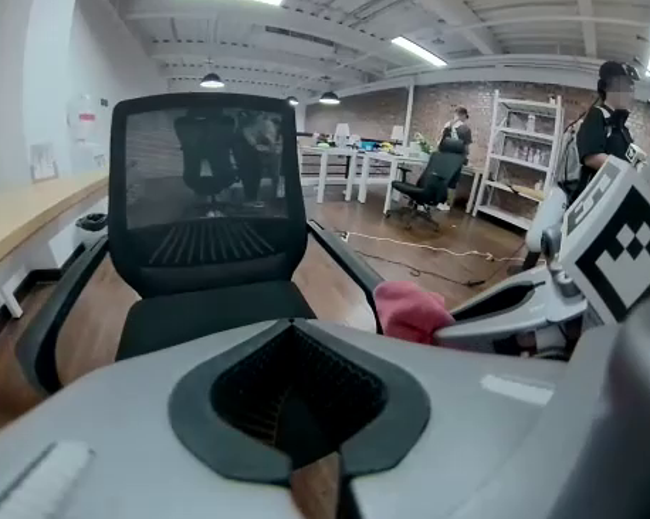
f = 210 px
What's the camera depth reading for pixel x=213, y=350? Use inches. A rough figure will do.
3 in

Can the camera see the cloth right now?
Yes

More than 28 in between the camera and the seat at x=185, y=319?
No

Give me the depth of pixel x=102, y=153. Use inches. A rough figure will do.
46 in

